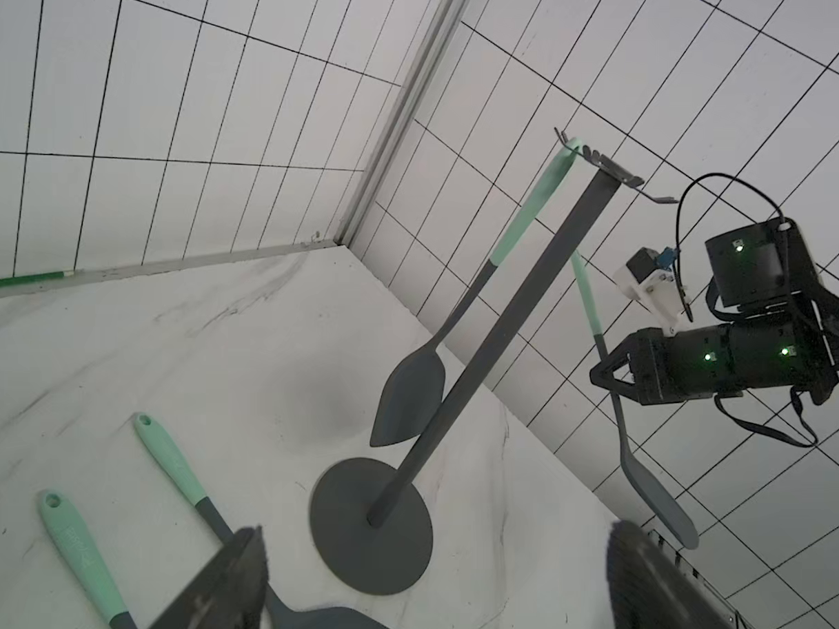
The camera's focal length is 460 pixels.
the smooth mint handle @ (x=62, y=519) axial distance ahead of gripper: 17.5 cm
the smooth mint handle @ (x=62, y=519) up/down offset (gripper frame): 22.4 cm down
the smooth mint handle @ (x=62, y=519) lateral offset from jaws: 27.9 cm to the left
